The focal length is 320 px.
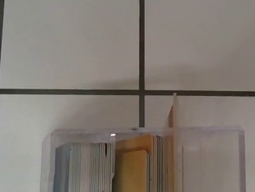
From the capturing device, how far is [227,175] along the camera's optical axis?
0.680ft

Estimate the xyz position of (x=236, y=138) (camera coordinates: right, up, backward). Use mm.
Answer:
(76, -29, -214)

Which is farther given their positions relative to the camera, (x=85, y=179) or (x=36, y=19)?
(x=36, y=19)

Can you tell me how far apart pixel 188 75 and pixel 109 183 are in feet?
0.344

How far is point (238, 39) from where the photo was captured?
0.233m

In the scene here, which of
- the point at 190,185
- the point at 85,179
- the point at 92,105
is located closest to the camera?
the point at 85,179

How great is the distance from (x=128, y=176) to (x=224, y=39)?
133 mm

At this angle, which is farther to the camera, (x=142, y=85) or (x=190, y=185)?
(x=142, y=85)

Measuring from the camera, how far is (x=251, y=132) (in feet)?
0.704

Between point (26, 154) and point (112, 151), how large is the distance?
0.082m

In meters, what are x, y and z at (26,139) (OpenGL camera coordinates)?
(-0.067, -0.029, -0.221)

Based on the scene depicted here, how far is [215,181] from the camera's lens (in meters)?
0.206

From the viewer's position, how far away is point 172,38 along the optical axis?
0.772 feet

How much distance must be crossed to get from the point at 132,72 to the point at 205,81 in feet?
0.170

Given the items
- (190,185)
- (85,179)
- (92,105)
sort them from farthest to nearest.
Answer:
(92,105) > (190,185) > (85,179)

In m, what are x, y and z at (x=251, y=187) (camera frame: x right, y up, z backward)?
(0.085, -0.062, -0.205)

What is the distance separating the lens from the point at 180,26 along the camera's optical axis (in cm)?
23.7

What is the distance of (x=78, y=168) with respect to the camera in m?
0.160

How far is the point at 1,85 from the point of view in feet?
0.758

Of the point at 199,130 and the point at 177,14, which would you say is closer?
the point at 199,130

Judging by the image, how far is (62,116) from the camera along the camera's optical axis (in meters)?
0.224

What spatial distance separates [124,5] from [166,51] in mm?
46
